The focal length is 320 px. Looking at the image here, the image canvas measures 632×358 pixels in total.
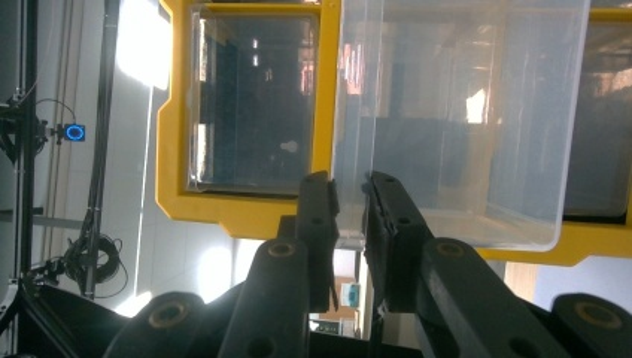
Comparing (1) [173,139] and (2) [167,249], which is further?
(2) [167,249]

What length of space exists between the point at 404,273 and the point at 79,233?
6.301 feet

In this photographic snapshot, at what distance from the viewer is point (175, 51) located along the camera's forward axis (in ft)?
0.657

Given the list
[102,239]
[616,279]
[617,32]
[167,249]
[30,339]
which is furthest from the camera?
[167,249]

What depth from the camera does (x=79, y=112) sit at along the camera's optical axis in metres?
1.943

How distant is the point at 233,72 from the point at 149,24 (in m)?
1.820

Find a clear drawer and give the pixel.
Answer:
[461,112]

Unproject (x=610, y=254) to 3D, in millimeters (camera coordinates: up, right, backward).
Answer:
(-44, 171, -186)

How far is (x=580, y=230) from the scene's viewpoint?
0.612 ft

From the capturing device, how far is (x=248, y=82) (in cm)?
20.9

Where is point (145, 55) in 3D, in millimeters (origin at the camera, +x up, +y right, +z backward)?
(658, -913, -1715)

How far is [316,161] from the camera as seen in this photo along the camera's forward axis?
200 millimetres

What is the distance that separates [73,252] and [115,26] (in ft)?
3.675

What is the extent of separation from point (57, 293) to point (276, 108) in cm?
155.5

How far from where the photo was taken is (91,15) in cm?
195.1

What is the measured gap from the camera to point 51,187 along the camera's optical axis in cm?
187.1

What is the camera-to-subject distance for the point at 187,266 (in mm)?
2510

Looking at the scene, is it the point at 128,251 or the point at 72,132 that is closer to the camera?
the point at 72,132
